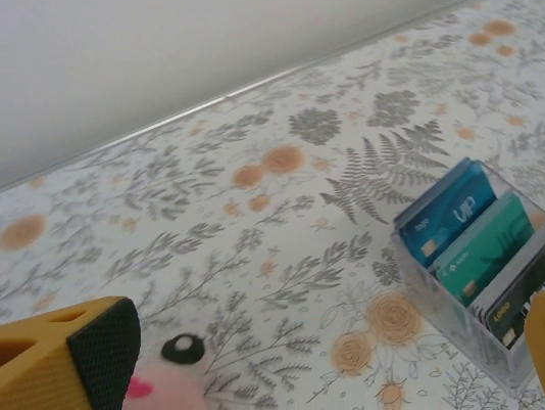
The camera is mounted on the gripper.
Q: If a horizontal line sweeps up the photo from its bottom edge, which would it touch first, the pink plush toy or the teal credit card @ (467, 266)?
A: The pink plush toy.
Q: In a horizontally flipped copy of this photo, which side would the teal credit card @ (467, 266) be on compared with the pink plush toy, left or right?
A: Left.
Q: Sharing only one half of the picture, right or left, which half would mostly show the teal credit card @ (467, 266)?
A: Right.
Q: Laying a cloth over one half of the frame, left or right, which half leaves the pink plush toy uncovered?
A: Right.
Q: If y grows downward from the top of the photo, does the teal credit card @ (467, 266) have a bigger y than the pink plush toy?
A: No.
